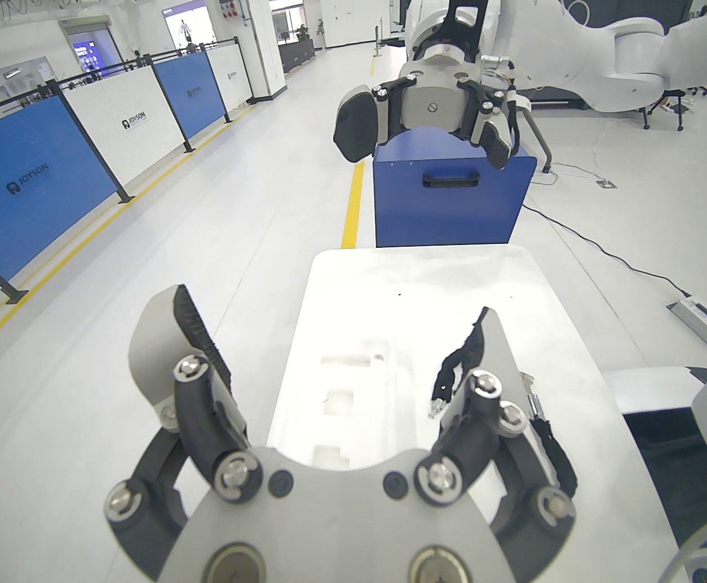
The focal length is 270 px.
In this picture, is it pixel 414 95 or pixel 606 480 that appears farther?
pixel 606 480

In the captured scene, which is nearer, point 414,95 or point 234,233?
point 414,95

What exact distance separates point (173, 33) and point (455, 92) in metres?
6.886

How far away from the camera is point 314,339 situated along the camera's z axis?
0.556 meters

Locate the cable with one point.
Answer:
(455, 361)

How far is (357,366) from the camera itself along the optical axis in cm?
50.9

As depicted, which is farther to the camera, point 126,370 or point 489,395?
point 126,370

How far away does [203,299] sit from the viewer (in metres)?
1.578

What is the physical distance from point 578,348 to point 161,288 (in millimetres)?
2067

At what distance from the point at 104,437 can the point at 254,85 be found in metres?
6.278

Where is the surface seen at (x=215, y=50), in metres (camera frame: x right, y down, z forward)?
(-2.227, -3.925, 4.065)

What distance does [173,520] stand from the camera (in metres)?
0.059

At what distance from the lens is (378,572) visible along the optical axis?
0.142 feet

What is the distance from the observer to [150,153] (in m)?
3.070

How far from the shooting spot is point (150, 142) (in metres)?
3.048

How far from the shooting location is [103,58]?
351.7 centimetres

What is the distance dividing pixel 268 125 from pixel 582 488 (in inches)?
194.87

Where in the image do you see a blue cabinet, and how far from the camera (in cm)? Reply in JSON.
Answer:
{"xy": [446, 201], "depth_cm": 75.7}

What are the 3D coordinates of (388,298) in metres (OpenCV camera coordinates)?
(0.084, 0.018, 0.665)
